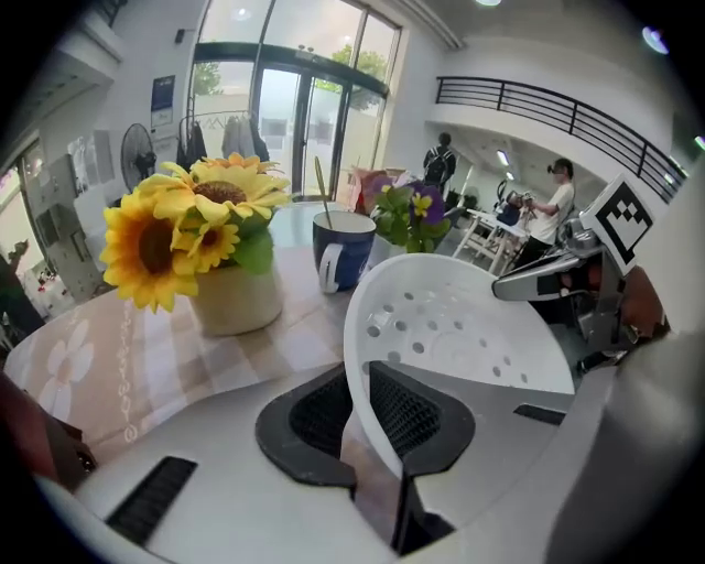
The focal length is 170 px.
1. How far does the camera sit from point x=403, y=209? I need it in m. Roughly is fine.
approx. 0.20 m
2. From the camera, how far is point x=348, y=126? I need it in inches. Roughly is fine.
approx. 101 in
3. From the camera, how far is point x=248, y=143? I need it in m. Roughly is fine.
approx. 1.51 m
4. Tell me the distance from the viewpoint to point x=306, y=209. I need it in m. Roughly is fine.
approx. 2.72 m
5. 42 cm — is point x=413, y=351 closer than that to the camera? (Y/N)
Y
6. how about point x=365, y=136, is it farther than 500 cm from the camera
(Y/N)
N
